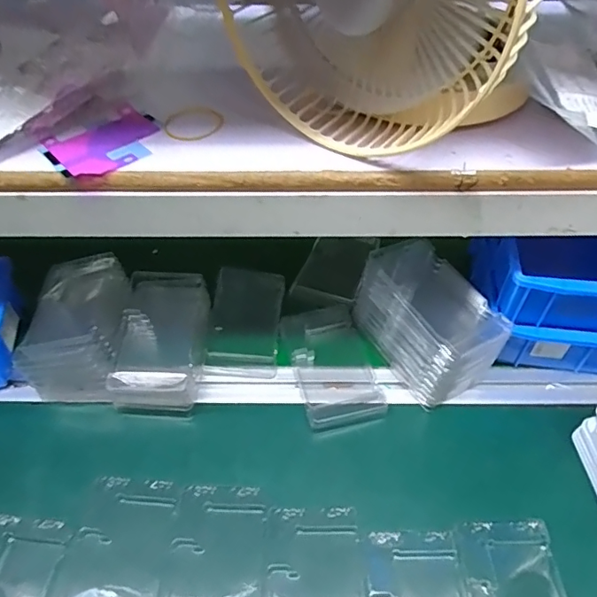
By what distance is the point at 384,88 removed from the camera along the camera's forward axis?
0.360 metres

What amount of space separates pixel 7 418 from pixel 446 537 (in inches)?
15.62

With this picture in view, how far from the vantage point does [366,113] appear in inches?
14.71

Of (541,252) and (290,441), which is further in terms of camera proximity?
(541,252)

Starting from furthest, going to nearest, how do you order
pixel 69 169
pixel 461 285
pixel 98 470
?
pixel 461 285 > pixel 98 470 > pixel 69 169

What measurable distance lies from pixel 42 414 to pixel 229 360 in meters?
0.179

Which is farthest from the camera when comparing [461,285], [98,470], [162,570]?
[461,285]

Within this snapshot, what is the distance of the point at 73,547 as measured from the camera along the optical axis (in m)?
0.385

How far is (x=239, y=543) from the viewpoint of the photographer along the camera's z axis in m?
0.391

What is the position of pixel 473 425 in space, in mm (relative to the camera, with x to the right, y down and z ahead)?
(162, 119, 472)

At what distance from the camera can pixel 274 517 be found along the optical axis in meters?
0.401

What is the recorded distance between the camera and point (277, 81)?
0.365m

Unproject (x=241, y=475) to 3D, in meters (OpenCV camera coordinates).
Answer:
(-0.050, 0.153, 0.433)

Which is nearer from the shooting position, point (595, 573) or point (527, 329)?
point (595, 573)

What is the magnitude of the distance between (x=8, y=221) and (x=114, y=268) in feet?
0.475

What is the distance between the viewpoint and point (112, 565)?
0.380 metres

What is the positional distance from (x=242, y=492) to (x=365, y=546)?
0.106 m

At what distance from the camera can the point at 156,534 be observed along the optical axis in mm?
395

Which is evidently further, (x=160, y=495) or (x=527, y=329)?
(x=527, y=329)

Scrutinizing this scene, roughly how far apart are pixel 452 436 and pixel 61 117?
413 millimetres

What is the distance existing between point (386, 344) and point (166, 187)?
0.885ft

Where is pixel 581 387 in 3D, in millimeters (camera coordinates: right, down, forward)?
(273, 87, 495)

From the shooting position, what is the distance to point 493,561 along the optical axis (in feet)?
1.262
